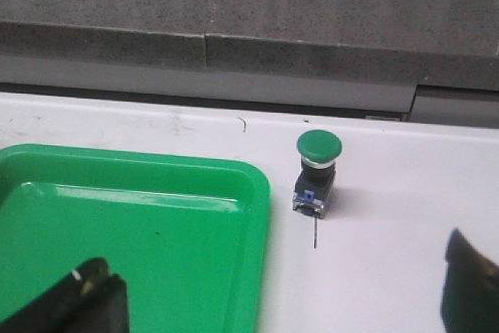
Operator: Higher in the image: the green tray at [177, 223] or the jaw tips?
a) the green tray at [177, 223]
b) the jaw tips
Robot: a
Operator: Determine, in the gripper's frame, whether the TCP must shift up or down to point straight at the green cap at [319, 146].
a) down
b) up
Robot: a
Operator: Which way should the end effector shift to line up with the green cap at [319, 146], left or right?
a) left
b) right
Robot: b
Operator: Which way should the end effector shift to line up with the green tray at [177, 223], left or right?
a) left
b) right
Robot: a
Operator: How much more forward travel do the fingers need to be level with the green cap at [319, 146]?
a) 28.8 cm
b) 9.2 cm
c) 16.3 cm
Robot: a
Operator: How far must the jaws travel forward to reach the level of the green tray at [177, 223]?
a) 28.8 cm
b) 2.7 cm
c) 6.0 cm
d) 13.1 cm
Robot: a
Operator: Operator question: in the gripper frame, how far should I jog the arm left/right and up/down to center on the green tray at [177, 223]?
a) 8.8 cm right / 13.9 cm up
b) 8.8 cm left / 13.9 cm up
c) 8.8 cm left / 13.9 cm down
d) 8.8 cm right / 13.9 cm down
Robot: c
